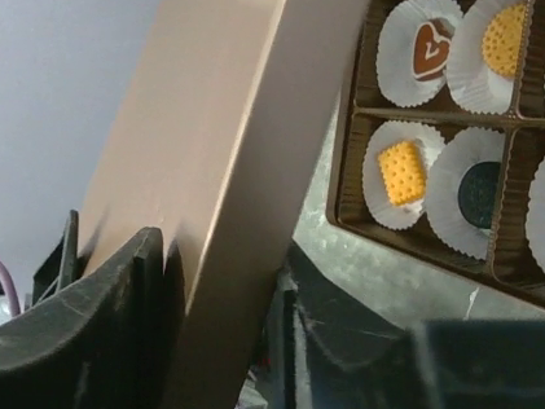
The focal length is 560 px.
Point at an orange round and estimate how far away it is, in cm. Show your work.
Location: (504, 39)
Opposite edges: (497, 74), (507, 7)
Size in pixels = sqrt((507 - 497)^2 + (74 - 7)^2) = 68 px
Actual size: about 4.5 cm
Distance = focal length * actual size / size in pixels = 560 * 4.5 / 68 = 37.1 cm
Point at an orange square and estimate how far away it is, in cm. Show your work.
Location: (401, 172)
Opposite edges: (395, 143), (411, 202)
Size in pixels = sqrt((411 - 395)^2 + (202 - 143)^2) = 61 px
Actual size: about 5.0 cm
Distance = focal length * actual size / size in pixels = 560 * 5.0 / 61 = 45.9 cm
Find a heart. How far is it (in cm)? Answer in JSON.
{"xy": [433, 48], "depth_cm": 43.3}
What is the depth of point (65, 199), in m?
0.81
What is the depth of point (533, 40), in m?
0.32
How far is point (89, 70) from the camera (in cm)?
75.3
